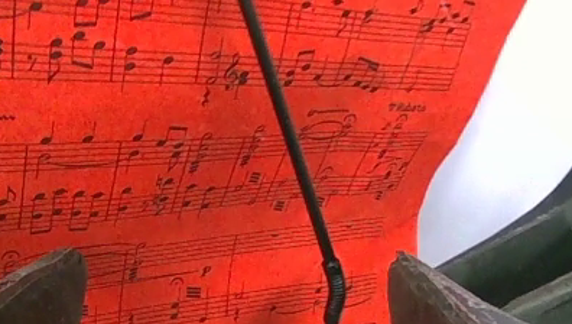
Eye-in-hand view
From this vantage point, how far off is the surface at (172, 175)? approximately 15.2 cm
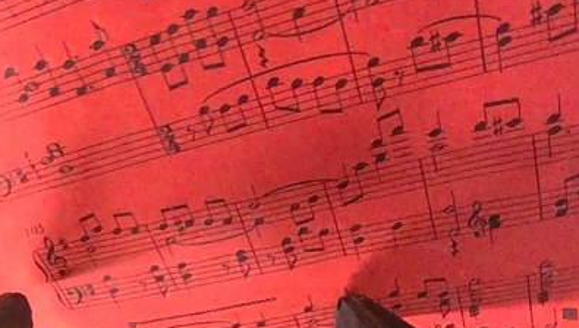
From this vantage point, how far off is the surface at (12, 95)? approximately 12.6 cm
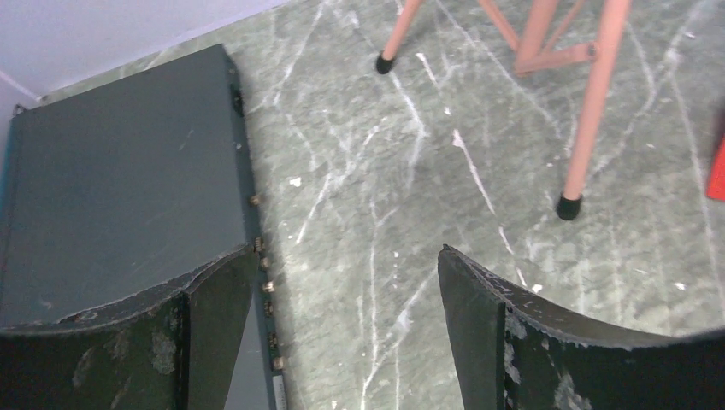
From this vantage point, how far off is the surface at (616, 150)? approximately 35.2 cm
